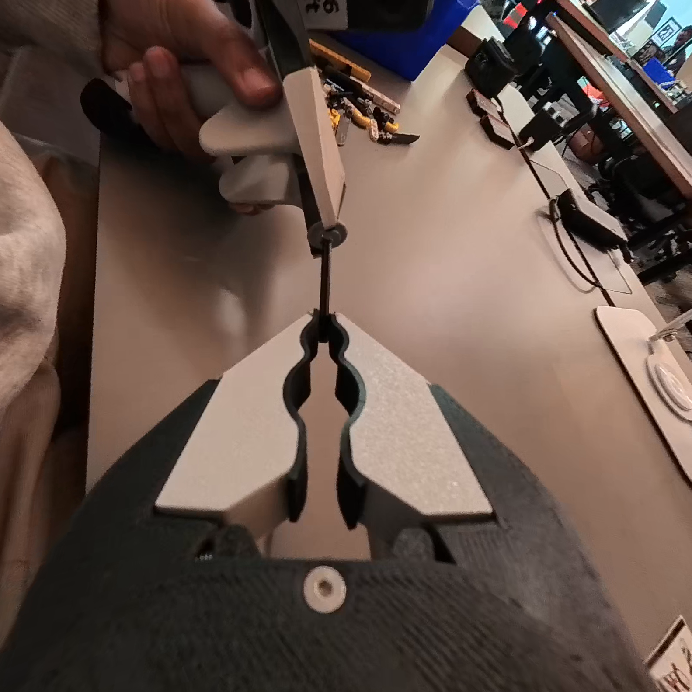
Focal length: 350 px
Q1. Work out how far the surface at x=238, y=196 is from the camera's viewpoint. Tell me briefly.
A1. About 0.192 m from the camera.

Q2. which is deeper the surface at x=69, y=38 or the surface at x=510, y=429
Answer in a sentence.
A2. The more distant is the surface at x=510, y=429.

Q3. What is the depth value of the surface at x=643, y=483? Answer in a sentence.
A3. I'd say 0.342 m.

